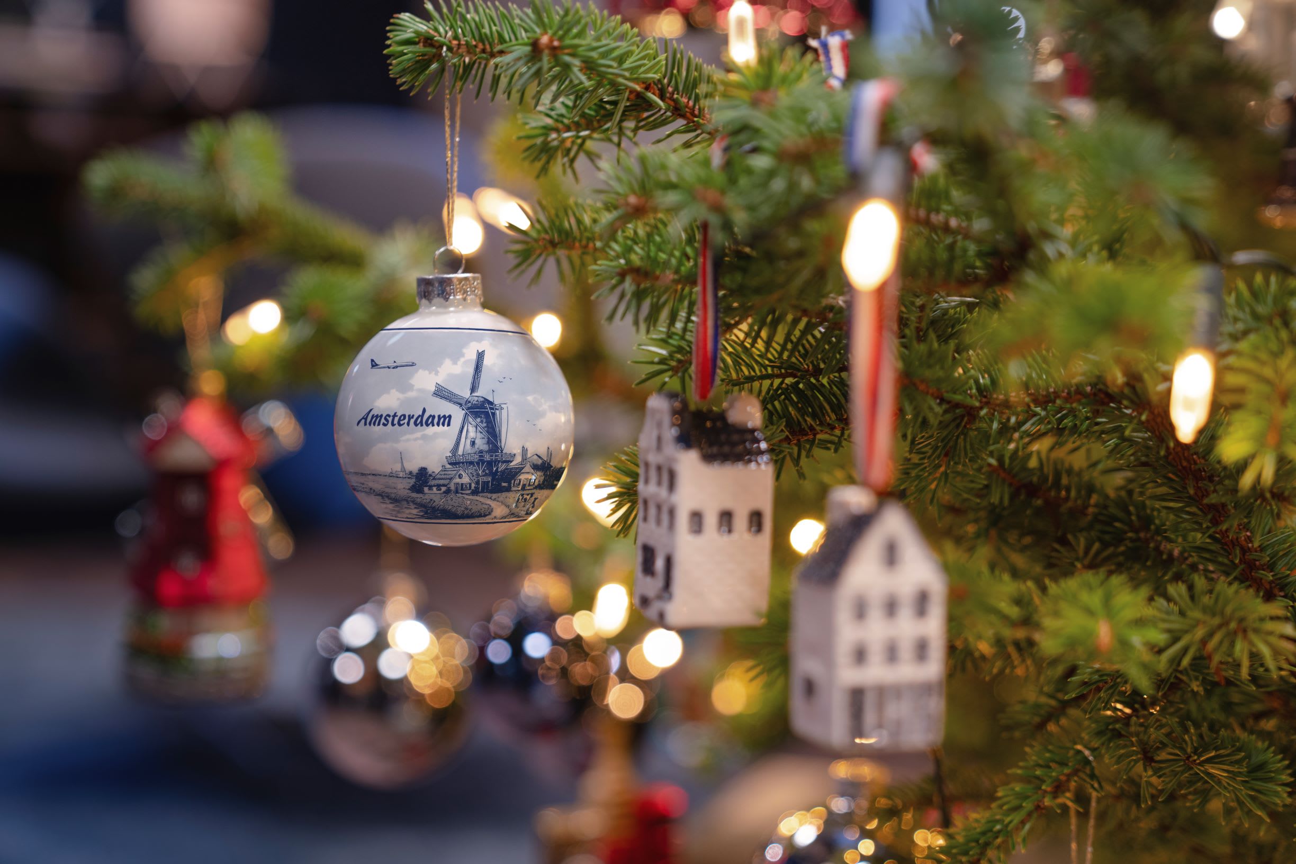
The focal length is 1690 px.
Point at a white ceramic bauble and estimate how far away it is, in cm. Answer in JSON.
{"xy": [452, 419], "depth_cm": 46.1}
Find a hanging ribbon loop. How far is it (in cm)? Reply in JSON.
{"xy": [709, 296], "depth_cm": 42.4}
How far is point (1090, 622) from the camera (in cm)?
40.3
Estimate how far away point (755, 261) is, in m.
0.423
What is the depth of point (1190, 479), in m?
0.464
